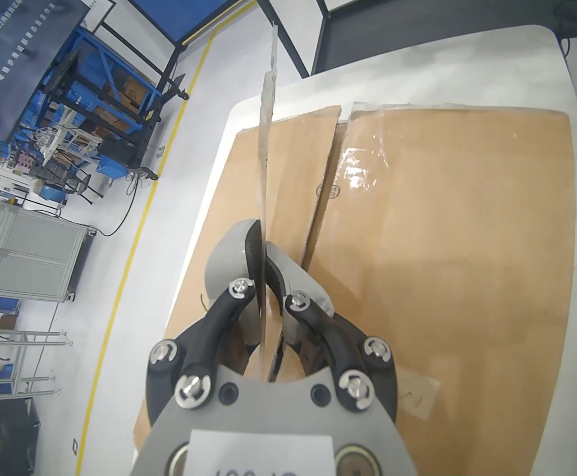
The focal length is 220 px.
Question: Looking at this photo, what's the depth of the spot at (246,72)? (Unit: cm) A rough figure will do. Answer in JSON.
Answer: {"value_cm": 176}

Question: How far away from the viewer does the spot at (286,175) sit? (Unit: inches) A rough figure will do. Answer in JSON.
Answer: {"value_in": 6}

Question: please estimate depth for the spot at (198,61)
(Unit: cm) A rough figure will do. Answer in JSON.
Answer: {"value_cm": 241}

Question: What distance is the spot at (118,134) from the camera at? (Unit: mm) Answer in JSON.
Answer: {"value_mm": 2079}

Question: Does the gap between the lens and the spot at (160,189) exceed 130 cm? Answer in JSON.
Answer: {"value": true}

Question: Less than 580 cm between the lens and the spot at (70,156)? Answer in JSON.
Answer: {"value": true}

